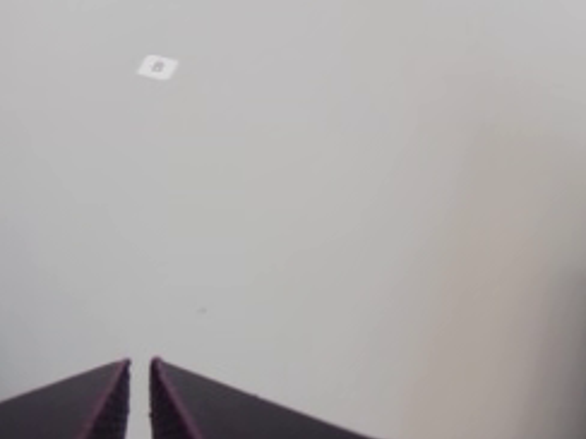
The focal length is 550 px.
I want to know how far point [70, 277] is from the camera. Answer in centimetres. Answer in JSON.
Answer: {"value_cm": 22.2}
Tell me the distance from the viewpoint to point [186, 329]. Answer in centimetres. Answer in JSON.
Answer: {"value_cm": 21.8}
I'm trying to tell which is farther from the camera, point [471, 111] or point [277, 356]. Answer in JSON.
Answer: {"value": "point [471, 111]"}
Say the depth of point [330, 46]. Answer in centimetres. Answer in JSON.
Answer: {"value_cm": 29.1}
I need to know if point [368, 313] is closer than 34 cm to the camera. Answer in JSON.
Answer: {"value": true}
